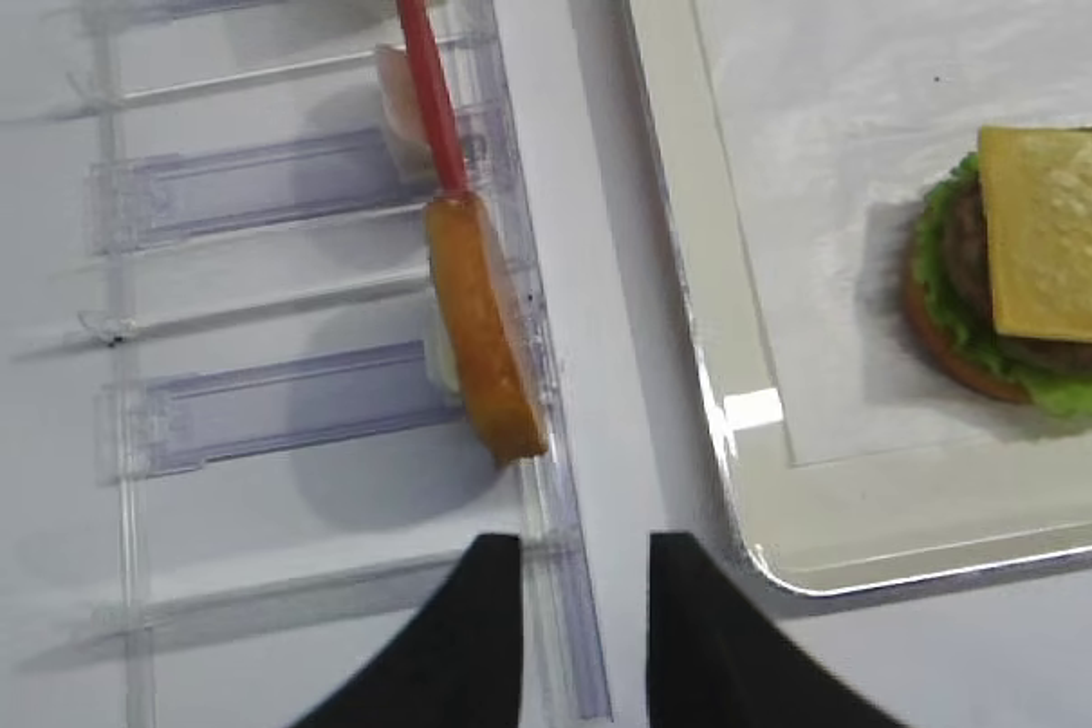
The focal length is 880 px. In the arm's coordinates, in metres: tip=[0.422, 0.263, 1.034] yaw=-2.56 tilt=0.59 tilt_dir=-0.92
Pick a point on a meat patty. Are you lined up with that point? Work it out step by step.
Meat patty: pixel (964, 239)
Spot straight below the gripper: (604, 589)
Offset right in the image ≈ 0.131 m
Offset up in the image ≈ 0.123 m
Image right, in the arm's axes = (cos(yaw), sin(yaw)) = (cos(-2.56), sin(-2.56)) = (-0.836, -0.549)
Image up, in the arm's axes = (-sin(yaw), cos(yaw)) = (0.549, -0.836)
Move = offset right × image right + offset up × image up = 0.131 × (-0.836, -0.549) + 0.123 × (0.549, -0.836) = (-0.042, -0.175) m
Target = tip + move = (0.422, 0.263) + (-0.042, -0.175) = (0.380, 0.088) m
Length of the move = √((-0.042)² + (-0.175)²) = 0.180 m
Lined up (within 0.02 m)? 0.180 ≥ 0.02, so no
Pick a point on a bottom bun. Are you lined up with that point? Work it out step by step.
Bottom bun: pixel (964, 371)
Spot straight below the gripper: (604, 589)
Offset right in the image ≈ 0.138 m
Offset up in the image ≈ 0.080 m
Image right, in the arm's axes = (cos(yaw), sin(yaw)) = (cos(-2.56), sin(-2.56)) = (-0.836, -0.549)
Image up, in the arm's axes = (-sin(yaw), cos(yaw)) = (0.549, -0.836)
Move = offset right × image right + offset up × image up = 0.138 × (-0.836, -0.549) + 0.080 × (0.549, -0.836) = (-0.071, -0.143) m
Target = tip + move = (0.422, 0.263) + (-0.071, -0.143) = (0.351, 0.120) m
Length of the move = √((-0.071)² + (-0.143)²) = 0.160 m
Lined up (within 0.02 m)? 0.160 ≥ 0.02, so no
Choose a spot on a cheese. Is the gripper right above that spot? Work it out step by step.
Cheese: pixel (1069, 197)
Spot straight below the gripper: (604, 589)
Offset right in the image ≈ 0.167 m
Offset up in the image ≈ 0.136 m
Image right, in the arm's axes = (cos(yaw), sin(yaw)) = (cos(-2.56), sin(-2.56)) = (-0.836, -0.549)
Image up, in the arm's axes = (-sin(yaw), cos(yaw)) = (0.549, -0.836)
Move = offset right × image right + offset up × image up = 0.167 × (-0.836, -0.549) + 0.136 × (0.549, -0.836) = (-0.065, -0.205) m
Target = tip + move = (0.422, 0.263) + (-0.065, -0.205) = (0.357, 0.058) m
Length of the move = √((-0.065)² + (-0.205)²) = 0.215 m
Lined up (within 0.02 m)? 0.215 ≥ 0.02, so no
